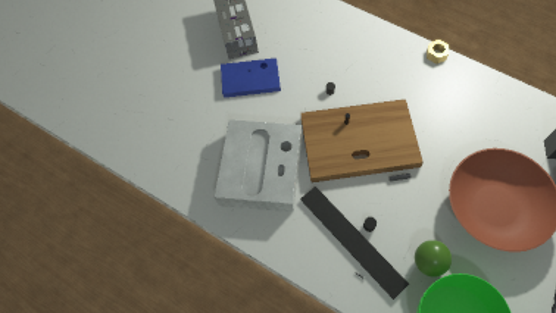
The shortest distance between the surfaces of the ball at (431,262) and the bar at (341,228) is 2.6 cm.
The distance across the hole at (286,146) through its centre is 2.0 cm.
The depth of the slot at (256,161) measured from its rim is 0.8 cm.
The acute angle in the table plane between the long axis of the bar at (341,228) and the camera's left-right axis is 50 degrees.
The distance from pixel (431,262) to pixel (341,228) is 15.3 cm.
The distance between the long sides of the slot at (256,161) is 3.4 cm.
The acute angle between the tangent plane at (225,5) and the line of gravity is 90 degrees.
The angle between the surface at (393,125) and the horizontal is 0 degrees.
